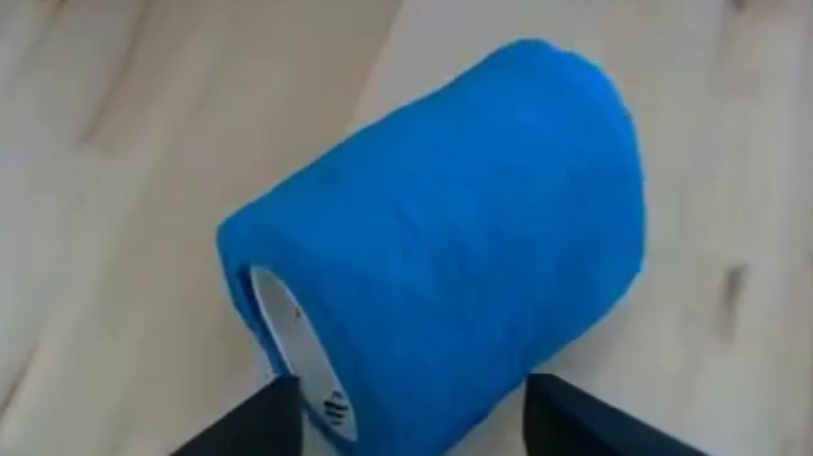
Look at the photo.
<question>Can you estimate how wide the blue bandage roll actually is? Answer in mm.</question>
<answer>45 mm.</answer>
<question>real length of the blue bandage roll? Answer in mm.</question>
<answer>68 mm.</answer>
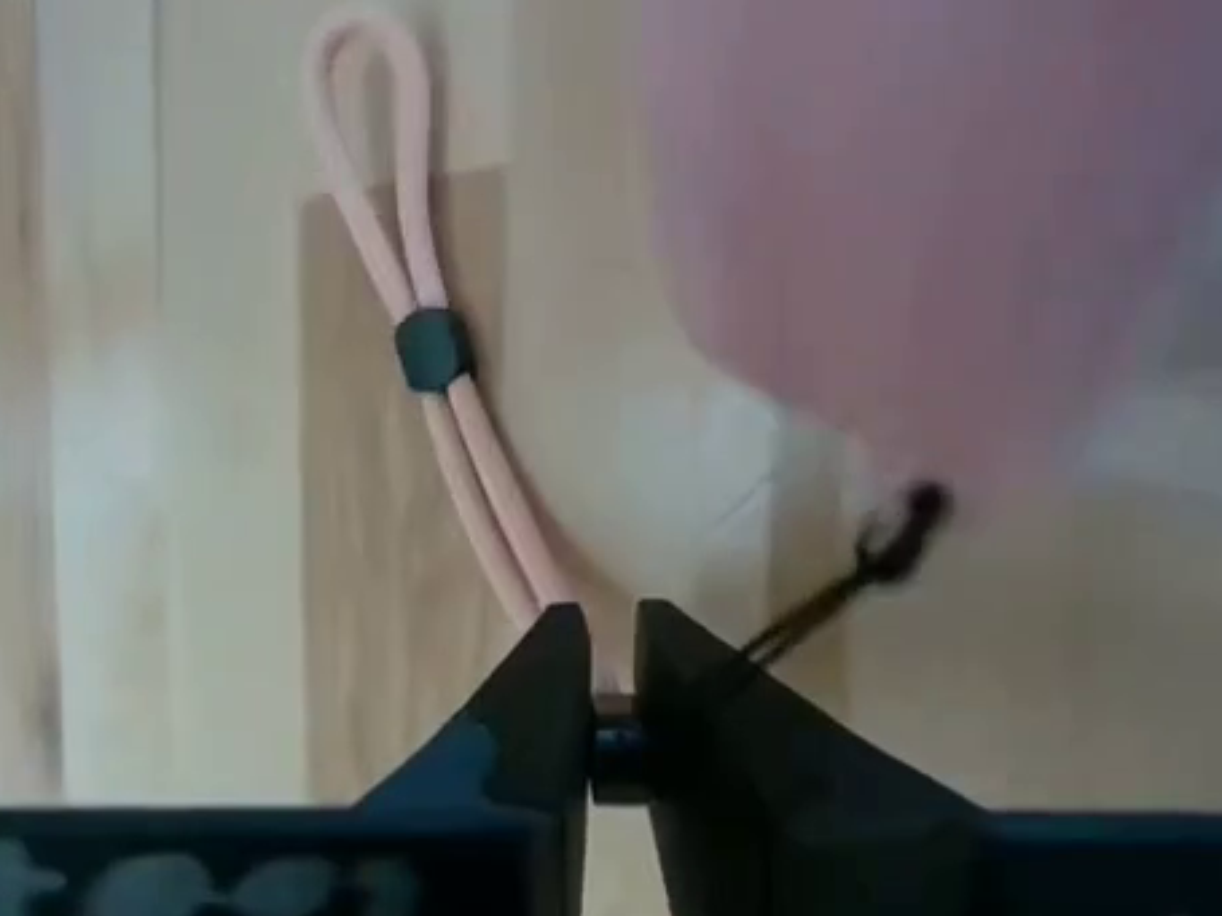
<question>Can you estimate how wide the dark bead actually is? Answer in mm.</question>
<answer>12 mm.</answer>
